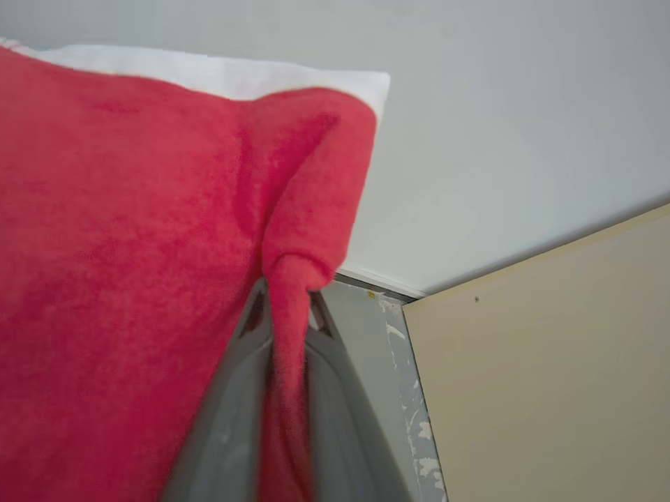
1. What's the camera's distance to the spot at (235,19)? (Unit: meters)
It's roughly 0.321m from the lens.
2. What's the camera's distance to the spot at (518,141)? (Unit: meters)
It's roughly 0.568m from the lens.
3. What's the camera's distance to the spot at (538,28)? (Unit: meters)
It's roughly 0.401m from the lens.
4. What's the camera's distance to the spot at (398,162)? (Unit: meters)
It's roughly 0.561m from the lens.
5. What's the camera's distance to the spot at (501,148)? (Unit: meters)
It's roughly 0.576m from the lens.
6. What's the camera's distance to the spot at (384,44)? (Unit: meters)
It's roughly 0.381m from the lens.
